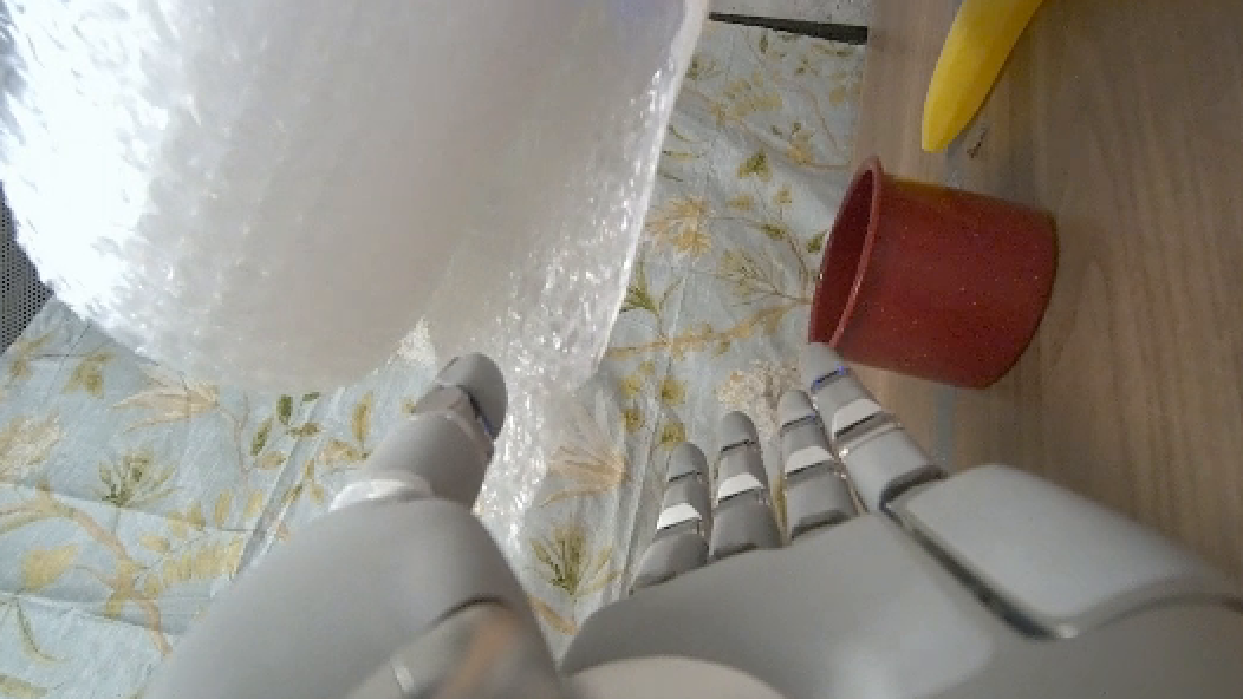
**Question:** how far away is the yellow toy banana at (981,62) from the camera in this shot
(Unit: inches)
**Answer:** The camera is 11.7 in from the yellow toy banana at (981,62).

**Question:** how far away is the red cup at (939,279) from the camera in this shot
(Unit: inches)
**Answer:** The camera is 8.5 in from the red cup at (939,279).

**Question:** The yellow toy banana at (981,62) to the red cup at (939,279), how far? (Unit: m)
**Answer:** About 0.171 m, straight-line.

